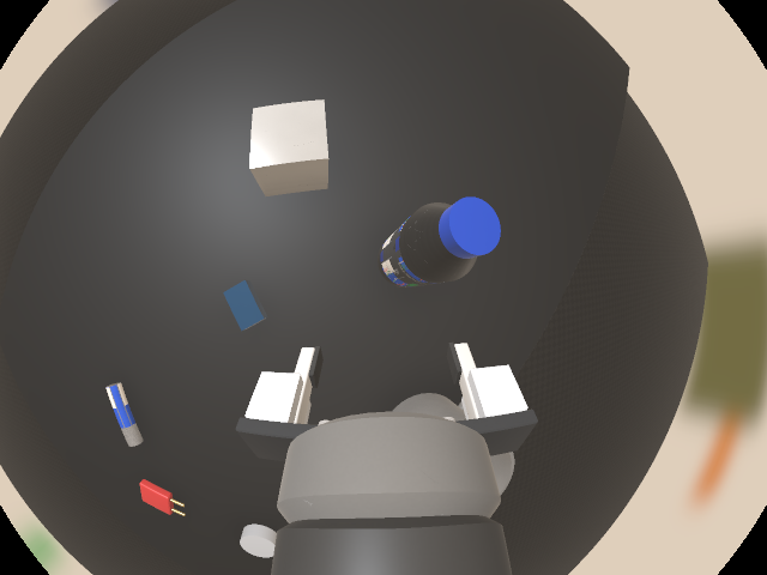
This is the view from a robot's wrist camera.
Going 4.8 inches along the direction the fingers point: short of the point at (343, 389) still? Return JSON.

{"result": false}

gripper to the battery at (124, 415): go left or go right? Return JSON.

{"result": "left"}

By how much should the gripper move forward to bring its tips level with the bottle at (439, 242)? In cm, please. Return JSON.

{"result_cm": 4.2}

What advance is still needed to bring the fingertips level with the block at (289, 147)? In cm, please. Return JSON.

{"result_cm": 11.9}

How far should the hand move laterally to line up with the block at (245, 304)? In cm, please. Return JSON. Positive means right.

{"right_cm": -11.7}

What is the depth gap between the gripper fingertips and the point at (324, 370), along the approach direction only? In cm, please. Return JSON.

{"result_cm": 7.7}

